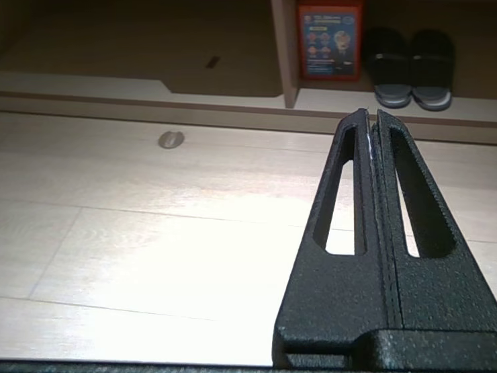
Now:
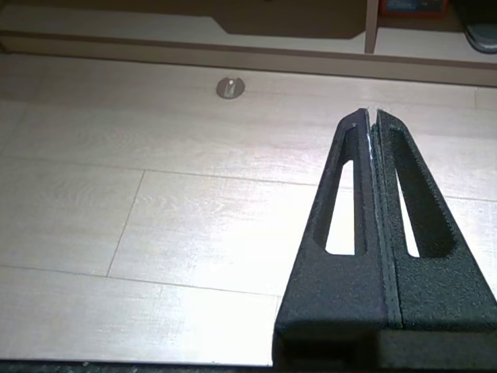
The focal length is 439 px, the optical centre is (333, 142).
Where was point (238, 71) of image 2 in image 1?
[180, 126]
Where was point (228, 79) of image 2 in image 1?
[170, 132]
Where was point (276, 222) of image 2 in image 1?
[192, 252]
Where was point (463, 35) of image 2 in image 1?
[372, 94]
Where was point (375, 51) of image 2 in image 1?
[296, 106]
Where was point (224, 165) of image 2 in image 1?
[154, 203]
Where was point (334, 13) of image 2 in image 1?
[264, 77]
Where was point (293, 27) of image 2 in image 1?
[227, 88]
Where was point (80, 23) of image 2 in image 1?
[46, 85]
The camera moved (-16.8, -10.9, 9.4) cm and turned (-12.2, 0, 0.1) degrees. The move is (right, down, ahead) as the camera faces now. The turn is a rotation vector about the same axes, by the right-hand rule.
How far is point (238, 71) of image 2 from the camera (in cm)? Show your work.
In image 1: (180, 126)
Lens distortion: small
With the camera's turn undone = (180, 126) rotated by (12.2, 0, -0.1) degrees = (175, 30)
Disparity in x = 175 - 238 = -63 px
Pixels from centre = 175 - 333 = -158 px
Depth = (focal length × move right - pixels from centre × move ahead) / disparity = (439 × (-16.8) - (-158) × 9.4) / (-63) = (-7375.2 - (-1485.2)) / (-63) = -5890 / (-63) = 93.5 cm
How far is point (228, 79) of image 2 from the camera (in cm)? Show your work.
In image 1: (170, 132)
Lens distortion: small
With the camera's turn undone = (170, 132) rotated by (12.2, 0, -0.1) degrees = (165, 37)
Disparity in x = 165 - 228 = -63 px
Pixels from centre = 165 - 333 = -168 px
Depth = (focal length × move right - pixels from centre × move ahead) / disparity = (439 × (-16.8) - (-168) × 9.4) / (-63) = (-7375.2 - (-1579.2)) / (-63) = -5796 / (-63) = 92.0 cm
